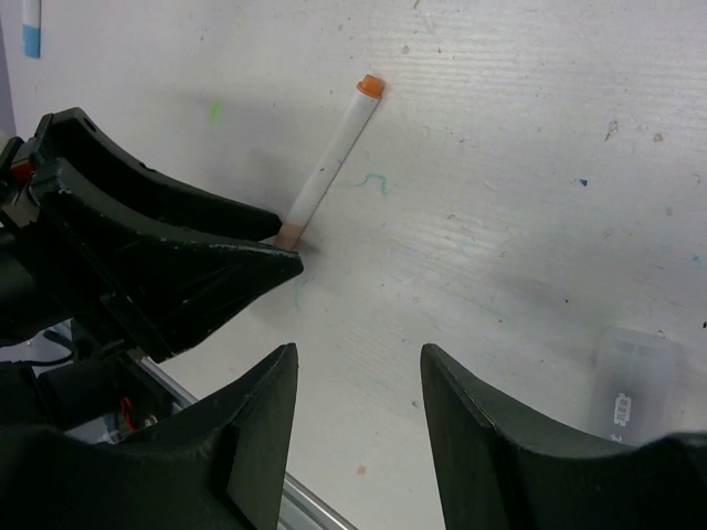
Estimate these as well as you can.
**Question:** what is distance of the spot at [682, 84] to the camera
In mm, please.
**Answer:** 143

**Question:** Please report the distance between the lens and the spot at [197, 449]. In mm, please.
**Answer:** 64

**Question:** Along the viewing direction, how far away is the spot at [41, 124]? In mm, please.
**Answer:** 198

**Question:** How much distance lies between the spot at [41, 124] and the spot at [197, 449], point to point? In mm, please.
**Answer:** 205

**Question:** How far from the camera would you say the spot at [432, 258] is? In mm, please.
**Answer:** 213

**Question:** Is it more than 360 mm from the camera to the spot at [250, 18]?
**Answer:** Nope

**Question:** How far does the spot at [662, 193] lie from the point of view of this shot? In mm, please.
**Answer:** 152

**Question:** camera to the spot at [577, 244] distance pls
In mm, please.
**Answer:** 172

